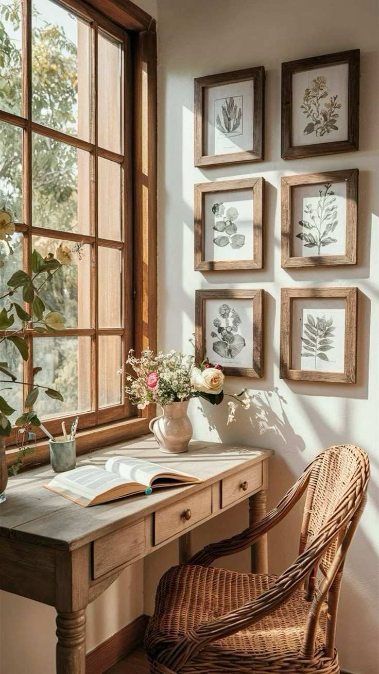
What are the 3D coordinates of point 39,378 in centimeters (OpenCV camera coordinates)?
(-54, 15, 209)

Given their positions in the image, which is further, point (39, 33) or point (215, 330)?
point (215, 330)

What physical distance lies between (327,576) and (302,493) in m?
0.46

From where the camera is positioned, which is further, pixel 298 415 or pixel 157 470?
pixel 298 415

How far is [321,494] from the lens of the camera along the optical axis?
1953 millimetres

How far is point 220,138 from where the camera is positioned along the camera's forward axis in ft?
7.91

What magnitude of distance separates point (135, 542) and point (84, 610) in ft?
0.80

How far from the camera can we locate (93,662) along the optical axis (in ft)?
7.40

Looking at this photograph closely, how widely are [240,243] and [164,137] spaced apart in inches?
25.0

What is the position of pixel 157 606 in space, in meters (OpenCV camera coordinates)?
(-0.10, 0.81, 1.77)

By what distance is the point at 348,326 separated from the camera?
2.15m

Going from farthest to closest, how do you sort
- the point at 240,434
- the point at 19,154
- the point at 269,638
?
the point at 240,434, the point at 19,154, the point at 269,638

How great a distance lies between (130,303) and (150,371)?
405 millimetres

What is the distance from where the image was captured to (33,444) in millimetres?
1986

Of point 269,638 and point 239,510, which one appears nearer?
point 269,638

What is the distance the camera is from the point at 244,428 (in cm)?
241

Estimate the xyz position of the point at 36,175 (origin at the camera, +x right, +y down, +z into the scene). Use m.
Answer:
(-0.54, -0.57, 2.08)

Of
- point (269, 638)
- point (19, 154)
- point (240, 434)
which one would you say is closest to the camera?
point (269, 638)

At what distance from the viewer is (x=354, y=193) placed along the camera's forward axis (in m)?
2.12

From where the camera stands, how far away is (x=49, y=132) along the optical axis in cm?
212

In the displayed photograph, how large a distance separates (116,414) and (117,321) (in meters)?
0.40

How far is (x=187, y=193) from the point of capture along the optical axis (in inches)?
99.4

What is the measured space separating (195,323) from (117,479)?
0.97 metres
